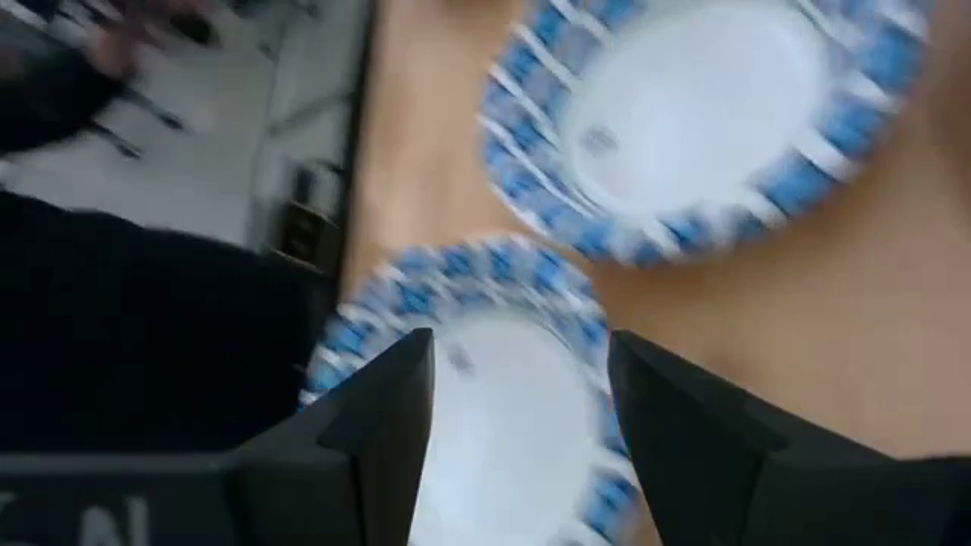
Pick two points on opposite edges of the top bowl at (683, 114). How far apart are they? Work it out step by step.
Physical span ≈ 16.7 cm
Edge pixels: (484, 133), (879, 133)
Apparent span = 879 - 484 = 395 px
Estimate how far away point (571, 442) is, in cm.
21.4
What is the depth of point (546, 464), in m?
0.218
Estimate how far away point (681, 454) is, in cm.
7.7
